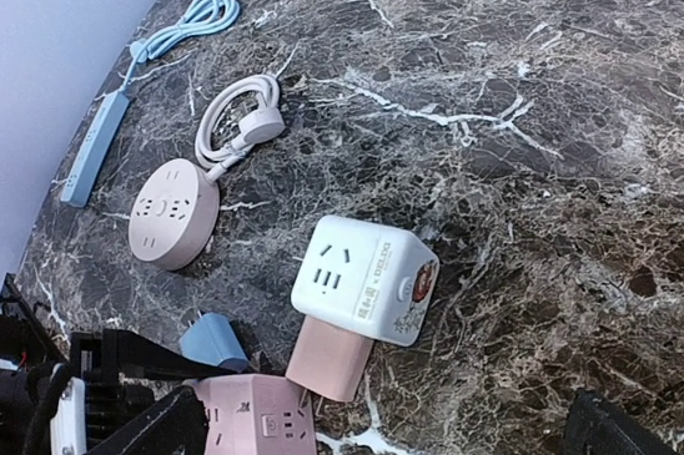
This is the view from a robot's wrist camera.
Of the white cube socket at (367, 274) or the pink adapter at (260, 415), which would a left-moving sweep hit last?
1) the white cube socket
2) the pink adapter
2)
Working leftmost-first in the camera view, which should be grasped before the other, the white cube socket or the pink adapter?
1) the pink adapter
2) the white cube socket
1)
